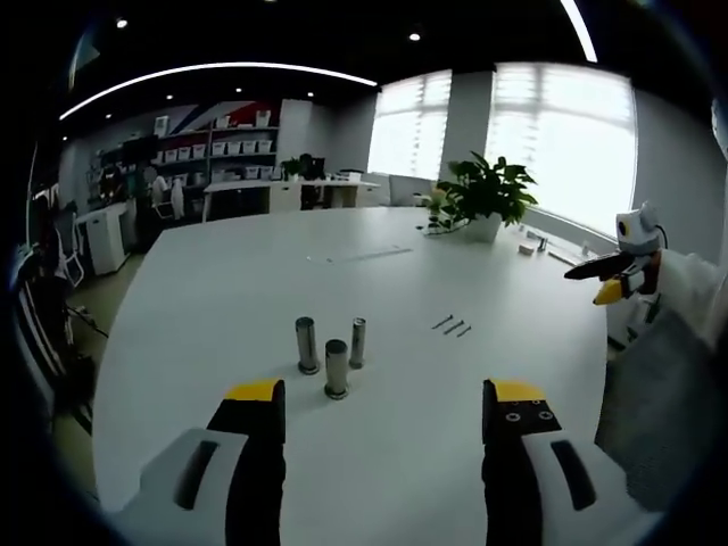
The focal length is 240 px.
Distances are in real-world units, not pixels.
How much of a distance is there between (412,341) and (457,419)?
0.13 metres

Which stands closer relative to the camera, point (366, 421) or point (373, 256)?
point (366, 421)

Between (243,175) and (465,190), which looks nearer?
(465,190)

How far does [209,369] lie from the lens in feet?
0.70

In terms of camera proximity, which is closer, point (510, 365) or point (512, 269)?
point (510, 365)

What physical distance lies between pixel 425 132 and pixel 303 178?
1943 millimetres

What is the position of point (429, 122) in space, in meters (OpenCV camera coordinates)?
(0.720, -2.285, 2.952)

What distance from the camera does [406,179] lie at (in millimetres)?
1769

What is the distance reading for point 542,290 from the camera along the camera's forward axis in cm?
53.5

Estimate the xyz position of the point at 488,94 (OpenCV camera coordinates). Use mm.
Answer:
(1299, -2198, 2053)

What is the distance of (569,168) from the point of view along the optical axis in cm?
168.1

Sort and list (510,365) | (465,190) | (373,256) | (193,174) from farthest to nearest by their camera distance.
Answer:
1. (193,174)
2. (465,190)
3. (373,256)
4. (510,365)

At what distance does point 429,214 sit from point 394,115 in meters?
3.23

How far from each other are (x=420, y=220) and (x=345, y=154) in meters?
4.35

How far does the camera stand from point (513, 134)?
6.717 feet

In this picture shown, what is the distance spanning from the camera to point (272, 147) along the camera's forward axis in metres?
4.18

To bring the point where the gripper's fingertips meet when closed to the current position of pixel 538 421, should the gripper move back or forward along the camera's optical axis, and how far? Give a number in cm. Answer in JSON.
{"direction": "back", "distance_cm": 5.1}

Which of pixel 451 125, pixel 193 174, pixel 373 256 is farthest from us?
pixel 193 174

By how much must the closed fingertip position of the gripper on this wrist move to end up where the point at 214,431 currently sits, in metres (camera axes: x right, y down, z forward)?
(-0.061, -0.005, -0.059)

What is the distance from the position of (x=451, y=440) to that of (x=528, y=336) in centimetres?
25.6

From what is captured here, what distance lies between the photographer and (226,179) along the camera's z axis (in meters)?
3.75

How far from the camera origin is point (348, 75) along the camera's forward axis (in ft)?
9.79

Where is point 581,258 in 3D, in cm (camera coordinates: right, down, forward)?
(117.8, -11.3, 104.2)

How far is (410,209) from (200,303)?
123.9cm

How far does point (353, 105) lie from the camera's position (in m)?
4.19

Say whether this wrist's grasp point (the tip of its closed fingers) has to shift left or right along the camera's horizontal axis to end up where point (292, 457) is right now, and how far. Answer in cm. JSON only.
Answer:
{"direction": "left", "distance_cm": 7.7}

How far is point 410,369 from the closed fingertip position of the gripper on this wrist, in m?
0.17
